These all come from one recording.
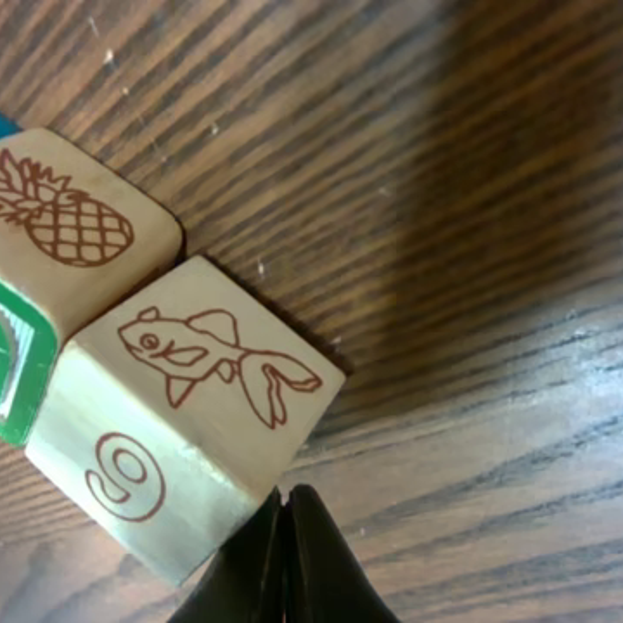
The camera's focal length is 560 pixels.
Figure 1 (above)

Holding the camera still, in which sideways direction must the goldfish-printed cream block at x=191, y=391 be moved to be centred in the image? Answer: right
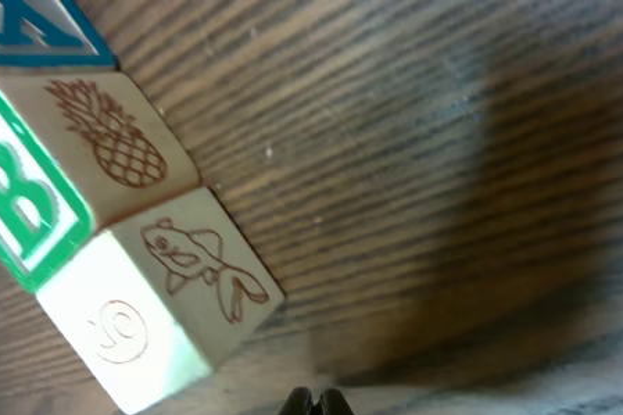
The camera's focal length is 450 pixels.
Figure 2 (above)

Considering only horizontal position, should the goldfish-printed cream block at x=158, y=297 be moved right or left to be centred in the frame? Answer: right
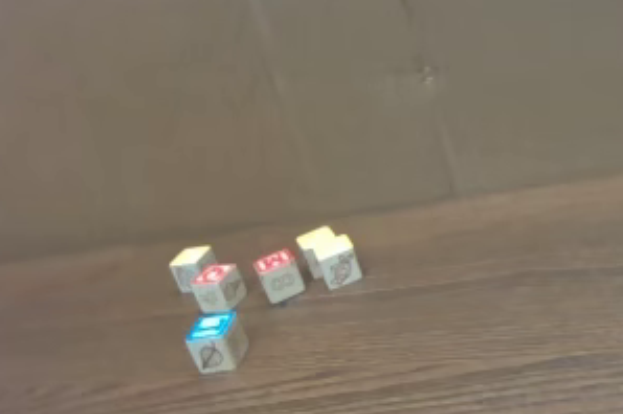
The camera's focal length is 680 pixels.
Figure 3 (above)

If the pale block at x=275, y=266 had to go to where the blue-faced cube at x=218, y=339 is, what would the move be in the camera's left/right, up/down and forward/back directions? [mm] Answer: 25 left, 46 down and 74 back
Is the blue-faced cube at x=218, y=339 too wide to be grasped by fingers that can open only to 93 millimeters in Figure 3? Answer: no
